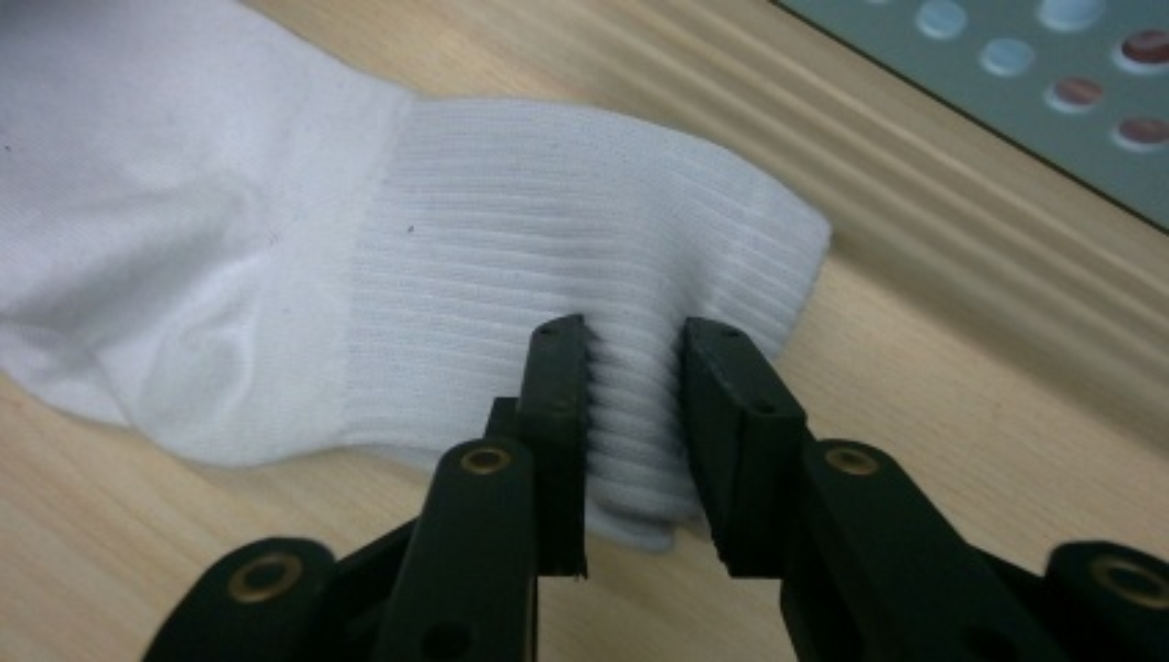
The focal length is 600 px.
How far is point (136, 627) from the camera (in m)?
0.128
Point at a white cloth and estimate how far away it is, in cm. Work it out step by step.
Pixel: (299, 238)
Opposite edges: (320, 446), (421, 97)
Span in pixels = sqrt((421 - 320)^2 + (446 - 97)^2) = 363 px
Physical span: about 6.8 cm
Distance = focal length * physical span / span in pixels = 600 * 6.8 / 363 = 11.2 cm
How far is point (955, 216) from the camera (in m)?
0.138
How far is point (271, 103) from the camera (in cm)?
11.7
